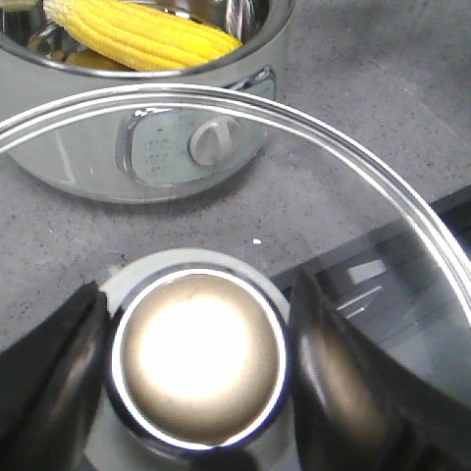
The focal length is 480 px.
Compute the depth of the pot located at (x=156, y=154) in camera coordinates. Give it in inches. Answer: Along the camera's viewing axis, the pot located at (x=156, y=154) is 12.4 in out.
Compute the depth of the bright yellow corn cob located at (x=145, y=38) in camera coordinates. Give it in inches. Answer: Along the camera's viewing axis, the bright yellow corn cob located at (x=145, y=38) is 15.1 in out.
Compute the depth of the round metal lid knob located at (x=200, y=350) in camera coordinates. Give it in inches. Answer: Along the camera's viewing axis, the round metal lid knob located at (x=200, y=350) is 4.2 in out.
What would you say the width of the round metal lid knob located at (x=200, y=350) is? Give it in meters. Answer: Edge to edge, the round metal lid knob located at (x=200, y=350) spans 0.038 m.
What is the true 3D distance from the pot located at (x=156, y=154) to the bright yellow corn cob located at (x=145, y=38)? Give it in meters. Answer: Straight-line distance, the pot located at (x=156, y=154) to the bright yellow corn cob located at (x=145, y=38): 0.123 m.
